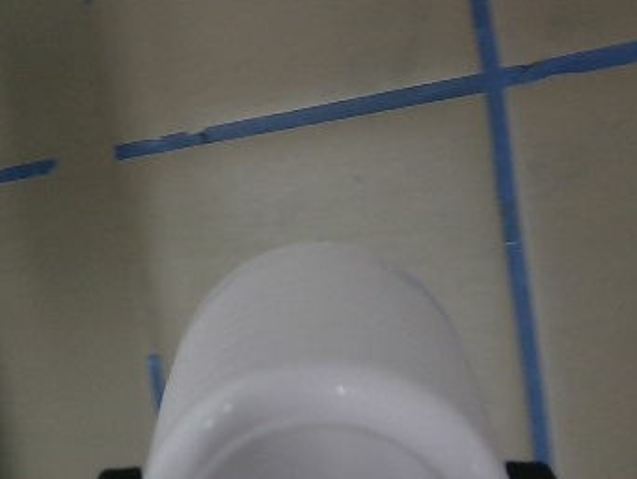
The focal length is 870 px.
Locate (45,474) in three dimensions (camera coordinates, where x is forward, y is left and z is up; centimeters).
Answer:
(64.2, 20.3, -17.5)

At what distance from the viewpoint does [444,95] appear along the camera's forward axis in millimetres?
461

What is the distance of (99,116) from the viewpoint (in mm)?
562

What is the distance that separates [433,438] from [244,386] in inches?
1.15

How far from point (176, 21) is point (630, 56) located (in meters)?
0.262

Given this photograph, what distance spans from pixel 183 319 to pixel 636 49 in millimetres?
312

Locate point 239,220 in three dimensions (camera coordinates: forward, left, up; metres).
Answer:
(0.530, 0.049, 0.011)

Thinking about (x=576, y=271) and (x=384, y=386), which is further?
(x=576, y=271)

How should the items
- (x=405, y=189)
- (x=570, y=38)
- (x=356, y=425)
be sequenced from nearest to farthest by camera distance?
(x=356, y=425), (x=570, y=38), (x=405, y=189)

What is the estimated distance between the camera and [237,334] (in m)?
0.154

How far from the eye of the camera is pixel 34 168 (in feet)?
1.952

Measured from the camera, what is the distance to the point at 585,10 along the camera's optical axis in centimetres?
42.4

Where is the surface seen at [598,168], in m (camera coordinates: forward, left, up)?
(0.435, -0.137, 0.035)

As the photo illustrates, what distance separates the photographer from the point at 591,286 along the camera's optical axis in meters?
0.447

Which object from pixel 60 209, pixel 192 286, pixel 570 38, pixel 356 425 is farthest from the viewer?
pixel 60 209

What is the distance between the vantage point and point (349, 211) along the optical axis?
497mm

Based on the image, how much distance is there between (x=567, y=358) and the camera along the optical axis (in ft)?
1.507

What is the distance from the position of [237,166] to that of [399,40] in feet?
0.414

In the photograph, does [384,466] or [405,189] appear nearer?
[384,466]

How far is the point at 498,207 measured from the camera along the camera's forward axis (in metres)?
0.460

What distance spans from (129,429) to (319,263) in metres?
0.456

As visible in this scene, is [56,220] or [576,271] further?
[56,220]
